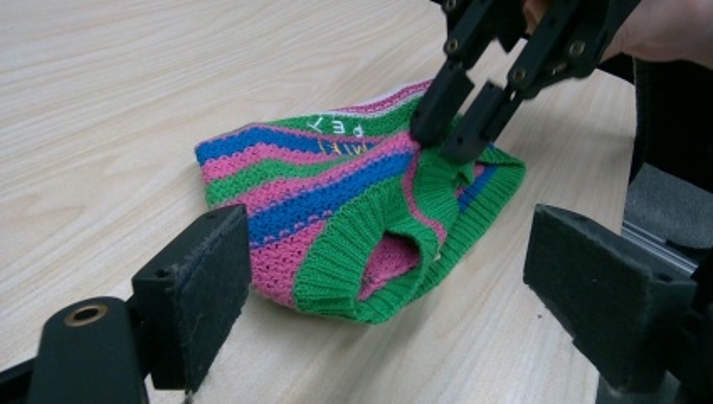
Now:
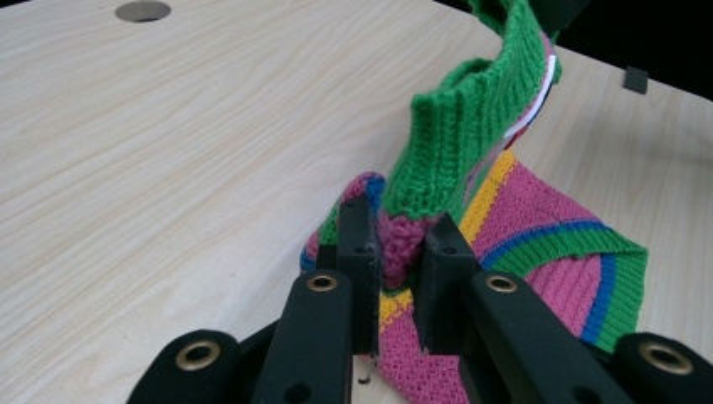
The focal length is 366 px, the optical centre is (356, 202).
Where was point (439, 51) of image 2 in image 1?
[393, 21]
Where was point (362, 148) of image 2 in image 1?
[308, 80]
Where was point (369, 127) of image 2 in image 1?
[317, 66]
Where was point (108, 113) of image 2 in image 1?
[76, 32]
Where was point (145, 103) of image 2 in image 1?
[112, 29]
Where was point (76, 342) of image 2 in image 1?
[19, 186]
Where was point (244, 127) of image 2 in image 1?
[203, 55]
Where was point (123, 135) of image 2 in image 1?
[88, 49]
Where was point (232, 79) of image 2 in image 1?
[198, 21]
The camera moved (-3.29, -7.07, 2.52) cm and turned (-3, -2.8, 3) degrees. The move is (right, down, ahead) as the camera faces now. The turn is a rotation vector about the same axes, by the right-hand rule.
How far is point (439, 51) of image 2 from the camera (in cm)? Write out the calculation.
Match in image 1: (393, 21)
Lens distortion: small
With the camera's turn undone = (393, 21) rotated by (3, 2.8, -3) degrees = (402, -7)
Shift in y = -7 - 51 = -58 px
Pixels from centre = -7 - 202 = -209 px
Depth = (focal length * move down - pixels from centre * move ahead) / shift = (366 * (-7.07) - (-209) * 2.52) / (-58) = (-2587.62 - (-526.68)) / (-58) = -2060.94 / (-58) = 35.5 cm
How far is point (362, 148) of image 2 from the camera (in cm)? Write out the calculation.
Match in image 1: (308, 80)
Lens distortion: small
With the camera's turn undone = (308, 80) rotated by (3, 2.8, -3) degrees = (318, 61)
Shift in y = 61 - 148 = -87 px
Pixels from centre = 61 - 202 = -141 px
Depth = (focal length * move down - pixels from centre * move ahead) / shift = (366 * (-7.07) - (-141) * 2.52) / (-87) = (-2587.62 - (-355.32)) / (-87) = -2232.3 / (-87) = 25.7 cm
